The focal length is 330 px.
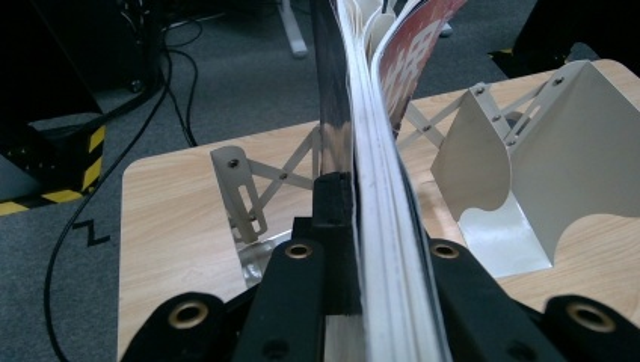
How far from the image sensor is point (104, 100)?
1351 mm

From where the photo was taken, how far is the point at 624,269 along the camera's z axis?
0.36 meters

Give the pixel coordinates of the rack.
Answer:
[243, 187]

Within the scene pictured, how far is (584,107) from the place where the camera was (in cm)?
29.8

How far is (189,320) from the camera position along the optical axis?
62 mm

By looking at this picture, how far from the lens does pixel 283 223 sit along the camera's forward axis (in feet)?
1.26

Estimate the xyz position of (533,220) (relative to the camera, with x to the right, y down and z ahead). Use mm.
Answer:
(251, 47, 379)

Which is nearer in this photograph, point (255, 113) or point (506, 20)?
point (255, 113)

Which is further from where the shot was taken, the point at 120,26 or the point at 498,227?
the point at 120,26

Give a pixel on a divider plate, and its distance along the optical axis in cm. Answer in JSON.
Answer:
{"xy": [529, 181], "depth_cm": 37.8}

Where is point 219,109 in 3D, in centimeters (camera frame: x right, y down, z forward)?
(-40.6, -29.4, 133.6)

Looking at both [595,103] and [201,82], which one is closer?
[595,103]

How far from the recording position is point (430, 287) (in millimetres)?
63

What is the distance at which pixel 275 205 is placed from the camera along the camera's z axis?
39.8 centimetres

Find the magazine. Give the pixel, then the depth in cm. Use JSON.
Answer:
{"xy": [372, 159], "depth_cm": 7.8}

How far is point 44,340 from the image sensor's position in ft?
2.83

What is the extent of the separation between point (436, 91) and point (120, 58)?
130.6cm

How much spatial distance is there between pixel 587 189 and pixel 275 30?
1599 millimetres

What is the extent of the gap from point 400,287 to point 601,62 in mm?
700

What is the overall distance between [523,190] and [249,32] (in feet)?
5.13
